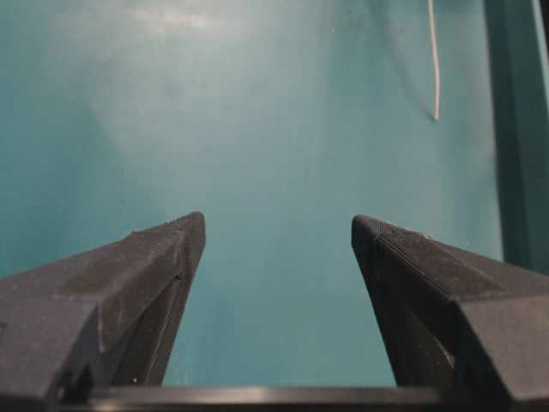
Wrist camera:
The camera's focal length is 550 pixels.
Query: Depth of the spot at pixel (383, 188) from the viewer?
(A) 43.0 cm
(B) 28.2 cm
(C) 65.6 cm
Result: (B) 28.2 cm
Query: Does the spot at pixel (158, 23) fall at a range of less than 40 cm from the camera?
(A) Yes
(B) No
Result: (A) Yes
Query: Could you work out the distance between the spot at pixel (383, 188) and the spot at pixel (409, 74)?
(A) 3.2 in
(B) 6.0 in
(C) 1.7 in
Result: (A) 3.2 in
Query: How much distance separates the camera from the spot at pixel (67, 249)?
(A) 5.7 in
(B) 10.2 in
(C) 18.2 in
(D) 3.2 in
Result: (B) 10.2 in
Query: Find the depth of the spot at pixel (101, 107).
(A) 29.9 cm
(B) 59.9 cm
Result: (A) 29.9 cm
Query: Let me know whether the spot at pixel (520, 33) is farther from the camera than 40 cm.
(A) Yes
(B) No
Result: (B) No
